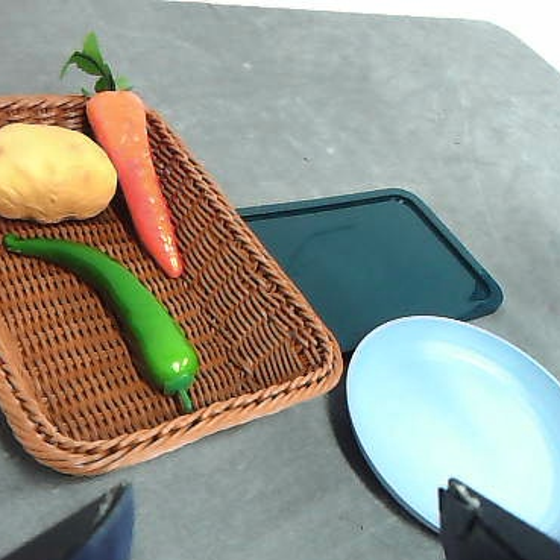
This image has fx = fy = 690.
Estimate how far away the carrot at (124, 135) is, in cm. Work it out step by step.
Physical size ~ 16.7 cm
Edge pixels: (83, 46), (181, 256)
Size in pixels = sqrt((181 - 83)**2 + (256 - 46)**2) = 232 px
Distance from the camera = focal length * physical size / size in pixels = 690 * 16.7 / 232 = 49.7 cm
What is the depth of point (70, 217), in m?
0.47
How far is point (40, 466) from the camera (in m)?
0.38
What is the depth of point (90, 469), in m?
0.33
